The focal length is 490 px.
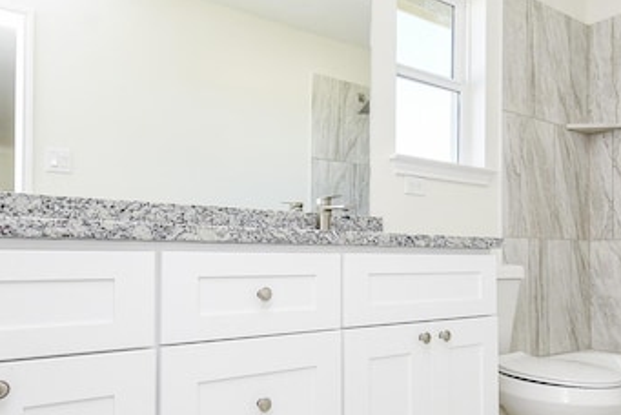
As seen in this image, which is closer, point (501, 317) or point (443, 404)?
point (443, 404)

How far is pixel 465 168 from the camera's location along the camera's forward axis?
7.41 feet

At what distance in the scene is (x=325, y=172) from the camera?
6.01 feet

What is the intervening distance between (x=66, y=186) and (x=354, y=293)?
31.9 inches

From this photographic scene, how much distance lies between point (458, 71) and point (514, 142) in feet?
1.43

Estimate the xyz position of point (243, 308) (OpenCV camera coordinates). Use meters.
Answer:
(-0.14, 0.21, 0.99)

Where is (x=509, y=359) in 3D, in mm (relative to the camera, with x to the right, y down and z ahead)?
(780, 608, 1910)

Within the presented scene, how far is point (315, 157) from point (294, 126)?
0.44ft

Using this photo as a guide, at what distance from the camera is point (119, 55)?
145 cm

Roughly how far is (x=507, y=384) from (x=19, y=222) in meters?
1.66

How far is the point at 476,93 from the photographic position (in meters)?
2.42

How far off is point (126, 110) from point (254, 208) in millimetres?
486

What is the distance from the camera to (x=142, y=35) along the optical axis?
59.1 inches

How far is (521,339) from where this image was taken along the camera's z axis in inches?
93.5

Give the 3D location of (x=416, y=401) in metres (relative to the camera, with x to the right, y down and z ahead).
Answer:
(0.28, 0.51, 1.24)

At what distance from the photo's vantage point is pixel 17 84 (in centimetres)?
129

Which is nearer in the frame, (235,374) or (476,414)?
(235,374)

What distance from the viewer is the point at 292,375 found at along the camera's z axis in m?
1.04

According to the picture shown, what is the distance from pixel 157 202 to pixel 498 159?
1665 millimetres

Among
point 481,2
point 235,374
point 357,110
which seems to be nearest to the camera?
point 235,374

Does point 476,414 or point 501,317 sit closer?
point 476,414

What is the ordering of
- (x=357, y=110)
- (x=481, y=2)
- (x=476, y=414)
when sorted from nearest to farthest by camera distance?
(x=476, y=414)
(x=357, y=110)
(x=481, y=2)

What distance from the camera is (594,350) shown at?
269cm
